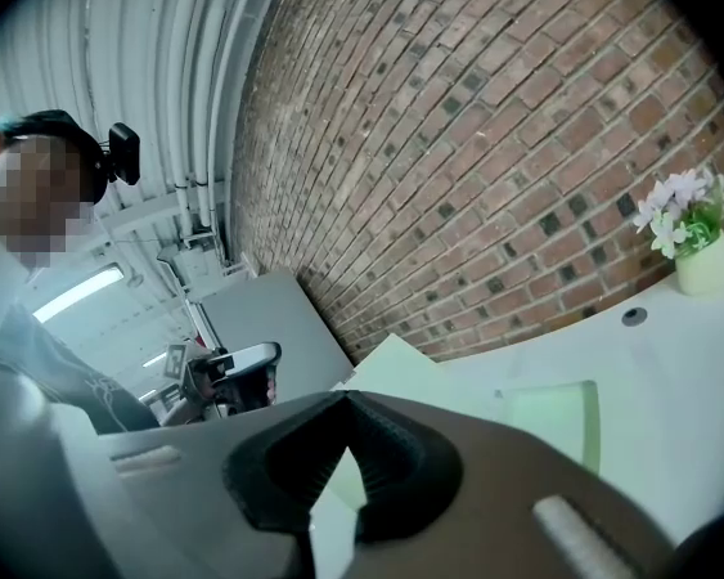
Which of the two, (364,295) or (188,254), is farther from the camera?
(188,254)

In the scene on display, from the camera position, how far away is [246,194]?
1215 mm

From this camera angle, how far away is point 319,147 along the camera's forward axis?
644 millimetres

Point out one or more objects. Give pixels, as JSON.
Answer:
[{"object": "box", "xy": [556, 421]}]

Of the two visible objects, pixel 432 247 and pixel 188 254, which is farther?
pixel 188 254

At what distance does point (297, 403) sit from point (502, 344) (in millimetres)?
622

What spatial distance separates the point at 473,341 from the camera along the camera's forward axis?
569mm

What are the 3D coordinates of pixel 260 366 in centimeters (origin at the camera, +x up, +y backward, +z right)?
(-10.4, -23.1, -13.6)

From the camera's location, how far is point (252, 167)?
1015 mm

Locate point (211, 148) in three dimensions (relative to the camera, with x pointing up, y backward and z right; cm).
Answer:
(95.9, -91.5, -98.5)

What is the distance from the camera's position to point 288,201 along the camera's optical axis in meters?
0.908

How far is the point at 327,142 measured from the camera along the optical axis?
2.006 ft

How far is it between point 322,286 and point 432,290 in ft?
1.961

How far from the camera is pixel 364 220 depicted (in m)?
0.665

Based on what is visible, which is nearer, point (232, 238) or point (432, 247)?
point (432, 247)

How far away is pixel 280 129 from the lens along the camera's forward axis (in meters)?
0.724

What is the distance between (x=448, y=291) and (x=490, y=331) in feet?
0.576

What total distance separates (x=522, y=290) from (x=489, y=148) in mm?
348
